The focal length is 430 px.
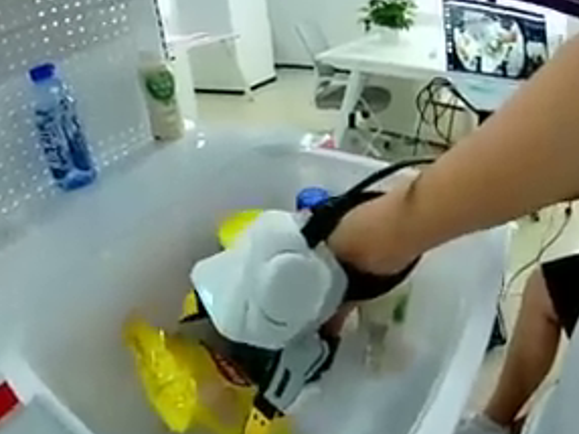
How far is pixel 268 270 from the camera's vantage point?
0.712 ft

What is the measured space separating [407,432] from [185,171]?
0.484 m

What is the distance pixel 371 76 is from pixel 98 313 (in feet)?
8.822

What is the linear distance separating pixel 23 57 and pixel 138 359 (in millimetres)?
536

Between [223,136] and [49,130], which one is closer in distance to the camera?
[49,130]

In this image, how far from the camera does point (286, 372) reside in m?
0.290

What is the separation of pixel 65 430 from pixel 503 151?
29.9 cm

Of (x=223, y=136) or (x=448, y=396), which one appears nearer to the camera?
(x=448, y=396)

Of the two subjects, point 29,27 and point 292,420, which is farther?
point 29,27

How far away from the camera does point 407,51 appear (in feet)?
8.289

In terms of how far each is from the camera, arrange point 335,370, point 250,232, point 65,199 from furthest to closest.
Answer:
1. point 65,199
2. point 335,370
3. point 250,232

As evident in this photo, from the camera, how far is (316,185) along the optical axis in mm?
522

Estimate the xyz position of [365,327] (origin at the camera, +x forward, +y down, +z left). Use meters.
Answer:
(0.475, 0.123, -0.090)

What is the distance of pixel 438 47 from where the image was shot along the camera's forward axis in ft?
8.872

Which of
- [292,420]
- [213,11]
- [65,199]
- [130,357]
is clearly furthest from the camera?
[213,11]

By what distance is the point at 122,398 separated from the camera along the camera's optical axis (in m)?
0.356

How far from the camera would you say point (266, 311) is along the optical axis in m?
0.220

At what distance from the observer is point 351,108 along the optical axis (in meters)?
2.496

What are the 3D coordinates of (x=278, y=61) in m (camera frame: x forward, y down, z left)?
(5.193, -1.967, 0.070)

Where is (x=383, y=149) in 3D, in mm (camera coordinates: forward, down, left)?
(3023, -496, -688)

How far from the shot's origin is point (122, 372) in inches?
14.02

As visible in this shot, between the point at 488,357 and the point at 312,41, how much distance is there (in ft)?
7.195

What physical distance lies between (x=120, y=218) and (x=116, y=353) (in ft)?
0.766
